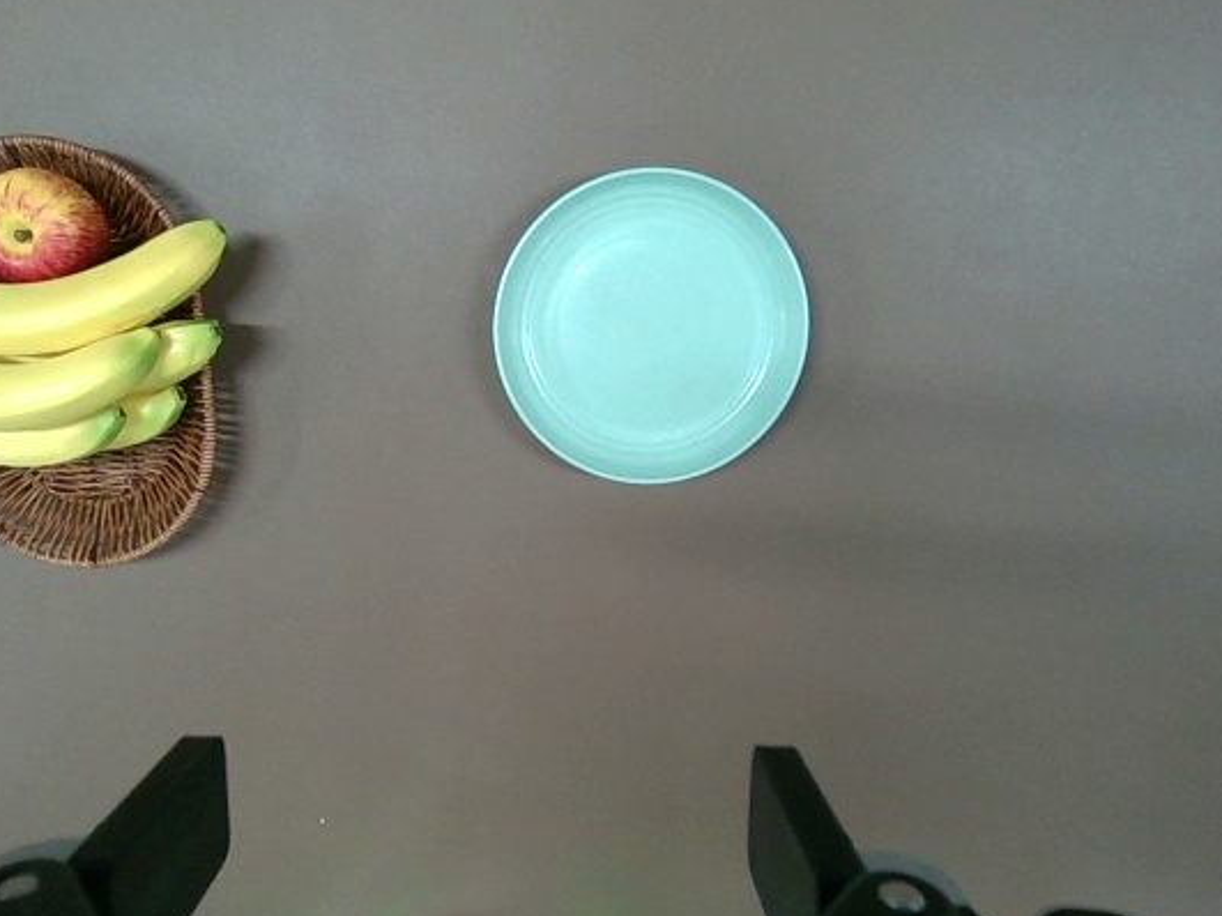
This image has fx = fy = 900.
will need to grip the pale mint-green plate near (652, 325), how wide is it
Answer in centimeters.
20.2

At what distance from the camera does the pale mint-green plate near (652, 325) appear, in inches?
23.1

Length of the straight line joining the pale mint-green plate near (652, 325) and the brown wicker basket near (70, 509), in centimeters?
42.4

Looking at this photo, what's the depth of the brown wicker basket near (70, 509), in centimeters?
62.2

